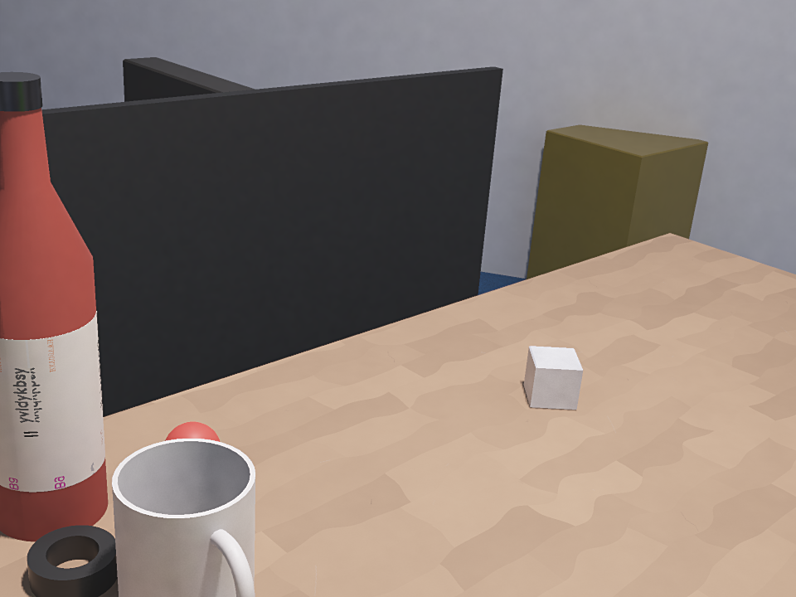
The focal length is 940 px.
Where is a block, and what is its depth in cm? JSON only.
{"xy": [552, 378], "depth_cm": 83.2}
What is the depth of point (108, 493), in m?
0.685
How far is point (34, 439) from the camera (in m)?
0.600
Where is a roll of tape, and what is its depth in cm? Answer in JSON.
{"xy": [68, 550], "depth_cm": 61.3}
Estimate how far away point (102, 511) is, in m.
0.659
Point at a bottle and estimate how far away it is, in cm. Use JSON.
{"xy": [44, 338], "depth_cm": 57.6}
